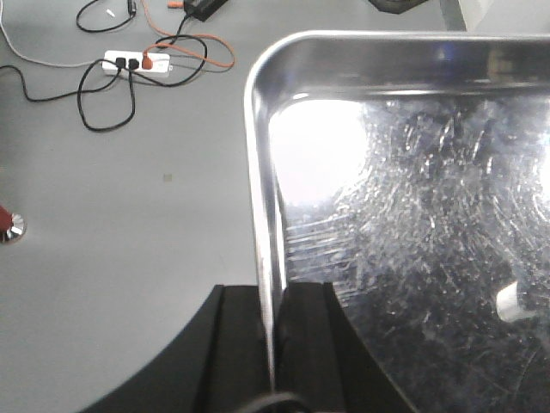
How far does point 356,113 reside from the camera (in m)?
0.19

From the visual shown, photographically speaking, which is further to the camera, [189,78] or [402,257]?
[189,78]

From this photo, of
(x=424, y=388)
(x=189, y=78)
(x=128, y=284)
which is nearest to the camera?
(x=424, y=388)

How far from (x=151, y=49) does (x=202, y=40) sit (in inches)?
9.07

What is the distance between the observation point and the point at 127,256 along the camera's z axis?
3.803 feet

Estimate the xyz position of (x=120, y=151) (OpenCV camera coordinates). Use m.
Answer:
(-0.450, -0.112, 1.339)

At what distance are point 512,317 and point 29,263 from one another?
1.29 metres

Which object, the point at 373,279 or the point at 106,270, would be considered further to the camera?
the point at 106,270

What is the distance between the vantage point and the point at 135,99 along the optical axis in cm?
147.7

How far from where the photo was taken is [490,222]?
0.20m

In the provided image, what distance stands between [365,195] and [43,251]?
1252 mm

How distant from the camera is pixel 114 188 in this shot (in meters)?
1.28

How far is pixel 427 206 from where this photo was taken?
0.20 m

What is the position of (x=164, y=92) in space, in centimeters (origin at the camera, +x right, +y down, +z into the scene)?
(-35.6, -33.7, 152.4)

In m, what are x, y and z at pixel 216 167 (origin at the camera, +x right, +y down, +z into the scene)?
(-0.153, -0.063, 1.373)

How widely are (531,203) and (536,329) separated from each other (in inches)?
2.35

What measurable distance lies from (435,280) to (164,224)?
1.10 m

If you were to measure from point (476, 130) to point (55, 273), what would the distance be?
47.77 inches

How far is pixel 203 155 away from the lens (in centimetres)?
136.4

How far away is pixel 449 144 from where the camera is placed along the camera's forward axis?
0.647ft

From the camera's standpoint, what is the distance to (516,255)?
0.20m

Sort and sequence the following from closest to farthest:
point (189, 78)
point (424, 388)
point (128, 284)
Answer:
point (424, 388) < point (128, 284) < point (189, 78)

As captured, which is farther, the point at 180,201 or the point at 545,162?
the point at 180,201
